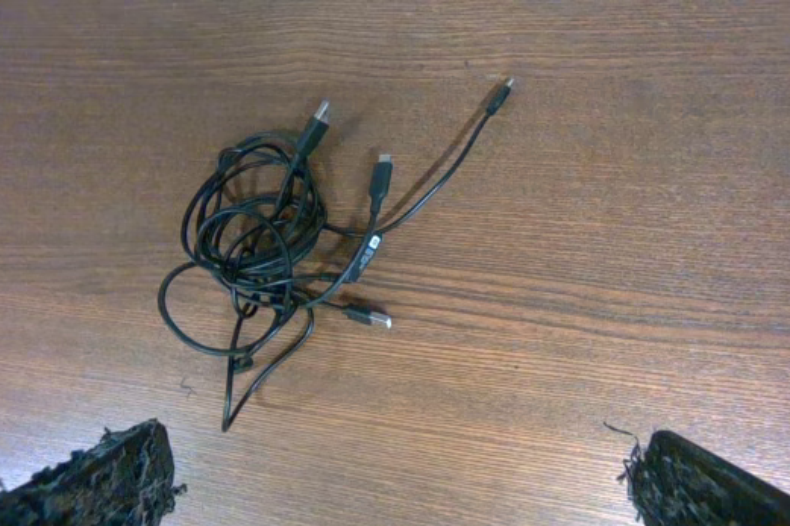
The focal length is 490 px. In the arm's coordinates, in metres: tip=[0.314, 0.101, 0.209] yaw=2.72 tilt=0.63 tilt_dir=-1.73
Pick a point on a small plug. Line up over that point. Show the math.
Small plug: pixel (360, 313)
Where the gripper would land: (478, 390)
Gap right in the picture: about -0.075 m
Gap up in the picture: about 0.047 m
Picture right, in the arm's axes = (cos(yaw), sin(yaw)) = (cos(2.72), sin(2.72)) = (-0.912, 0.409)
Picture up, in the arm's axes = (-sin(yaw), cos(yaw)) = (-0.409, -0.912)
Move = gap right * picture right + gap up * picture up = -0.075 * (-0.912, 0.409) + 0.047 * (-0.409, -0.912) = (0.049, -0.074) m
Goal = tip + move = (0.314, 0.101) + (0.049, -0.074) = (0.363, 0.027) m
Distance to move = sqrt(0.049^2 + (-0.074)^2) = 0.089 m
Lined up to begin with (within 0.02 m)? 0.089 >= 0.02, so no
